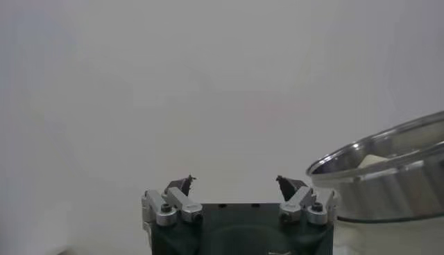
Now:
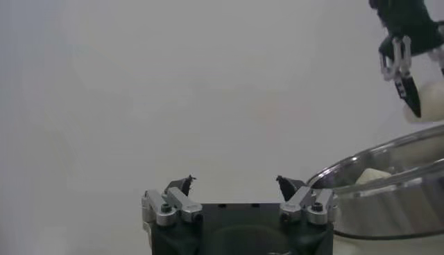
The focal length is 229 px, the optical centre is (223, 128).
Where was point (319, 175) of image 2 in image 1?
[320, 162]
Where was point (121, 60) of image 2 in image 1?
[121, 49]
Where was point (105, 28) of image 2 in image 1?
[104, 16]
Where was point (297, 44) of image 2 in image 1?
[299, 31]
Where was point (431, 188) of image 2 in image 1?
[433, 170]
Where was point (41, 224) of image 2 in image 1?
[46, 213]
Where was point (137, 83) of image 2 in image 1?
[137, 72]
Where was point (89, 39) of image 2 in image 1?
[88, 28]
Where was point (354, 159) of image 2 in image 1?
[356, 145]
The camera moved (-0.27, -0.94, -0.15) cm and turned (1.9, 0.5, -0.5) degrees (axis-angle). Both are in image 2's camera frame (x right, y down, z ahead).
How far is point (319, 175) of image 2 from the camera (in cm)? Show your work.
In image 1: (320, 162)
Lens distortion: small
Corrected for the turn = (320, 162) rotated by (-1.9, -0.5, 0.5) degrees = (318, 171)
Parallax in y = 171 - 175 = -4 px, too small to triangulate
Depth ≈ 47.1 cm
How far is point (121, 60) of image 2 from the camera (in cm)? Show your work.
In image 1: (121, 49)
Lens distortion: small
Corrected for the turn = (121, 49) rotated by (-1.9, -0.5, 0.5) degrees = (120, 56)
Parallax in y = 56 - 60 = -4 px, too small to triangulate
Depth ≈ 60.9 cm
